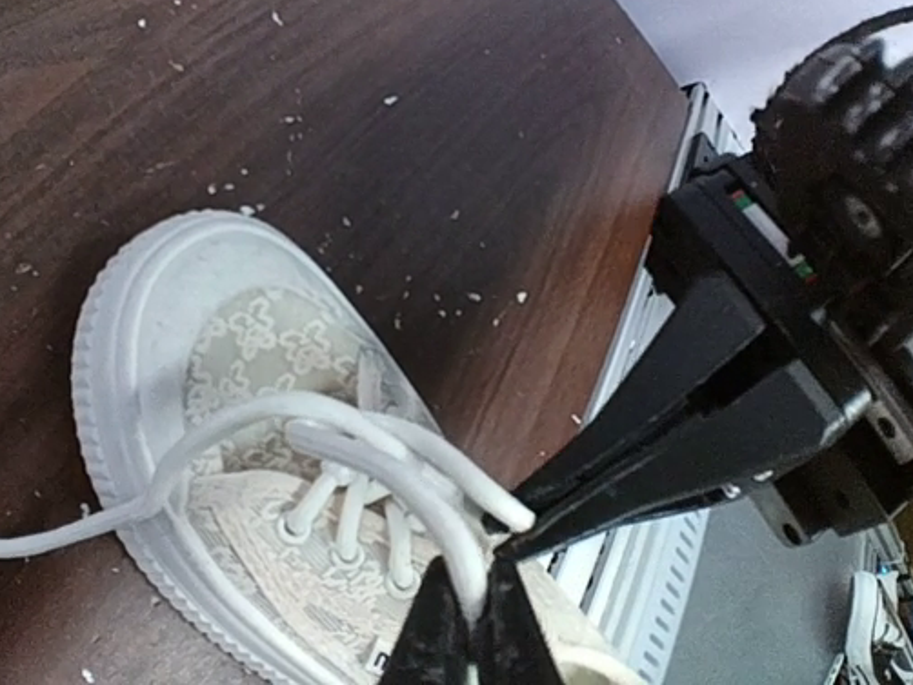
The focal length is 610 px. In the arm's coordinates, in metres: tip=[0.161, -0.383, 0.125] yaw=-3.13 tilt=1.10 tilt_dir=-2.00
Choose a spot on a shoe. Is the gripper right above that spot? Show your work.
Shoe: pixel (277, 476)
Where the gripper would land: (301, 575)
Error right in the picture ≈ -0.009 m
Error up in the picture ≈ 0.024 m
Picture right, in the arm's axes = (cos(yaw), sin(yaw)) = (cos(-3.13), sin(-3.13)) = (-1.000, -0.012)
Picture up, in the arm's axes = (-sin(yaw), cos(yaw)) = (0.012, -1.000)
Move = error right · picture right + error up · picture up = -0.009 · (-1.000, -0.012) + 0.024 · (0.012, -1.000) = (0.009, -0.024) m
Goal = tip + move = (0.161, -0.383) + (0.009, -0.024) = (0.170, -0.407) m
Length of the move = √(0.009² + (-0.024)²) = 0.026 m
Lined up (within 0.02 m)? 0.026 ≥ 0.02, so no
